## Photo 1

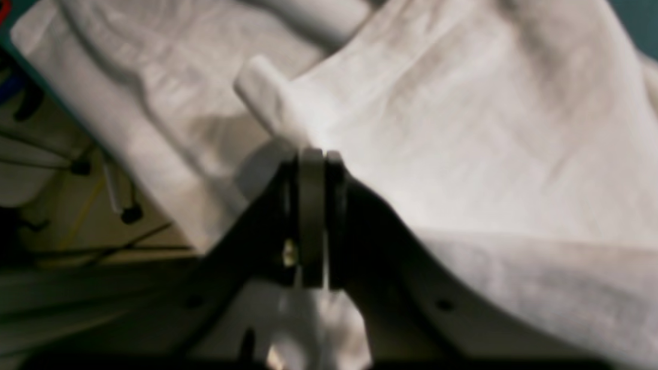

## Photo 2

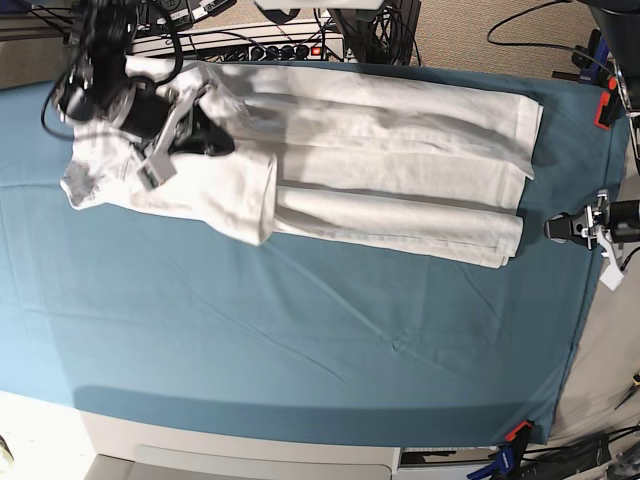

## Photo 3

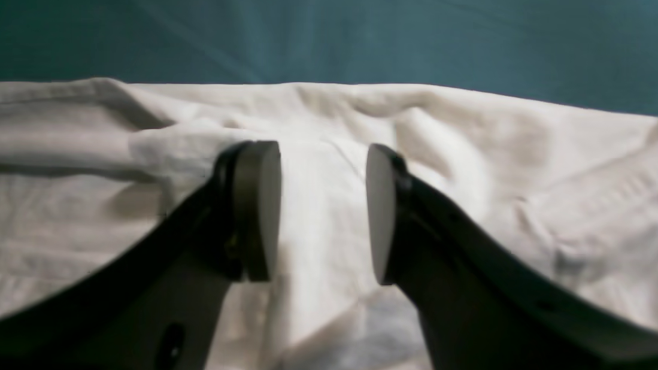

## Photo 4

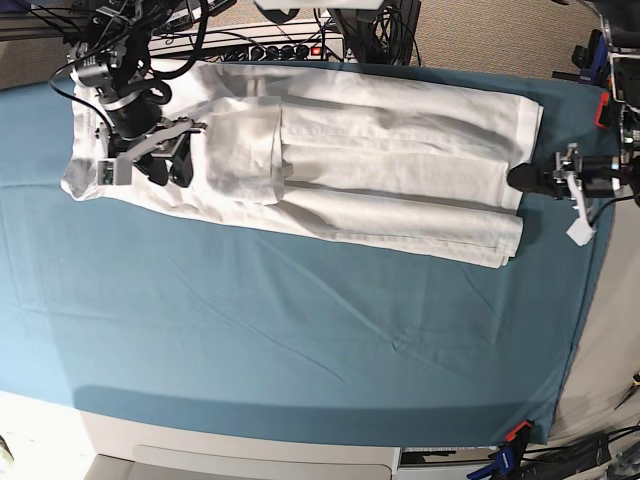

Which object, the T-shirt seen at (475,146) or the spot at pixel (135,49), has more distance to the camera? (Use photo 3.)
The spot at pixel (135,49).
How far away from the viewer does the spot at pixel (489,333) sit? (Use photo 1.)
5.4 centimetres.
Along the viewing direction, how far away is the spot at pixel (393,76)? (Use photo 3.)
22.2 centimetres.
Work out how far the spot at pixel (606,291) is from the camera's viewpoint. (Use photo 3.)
15.5 centimetres.
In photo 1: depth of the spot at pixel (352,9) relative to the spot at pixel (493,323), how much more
18.0 centimetres.
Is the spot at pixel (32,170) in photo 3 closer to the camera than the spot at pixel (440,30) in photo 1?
No.
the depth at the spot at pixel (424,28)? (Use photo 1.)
21.6 centimetres.
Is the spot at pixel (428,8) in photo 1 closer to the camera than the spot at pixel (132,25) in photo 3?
Yes.
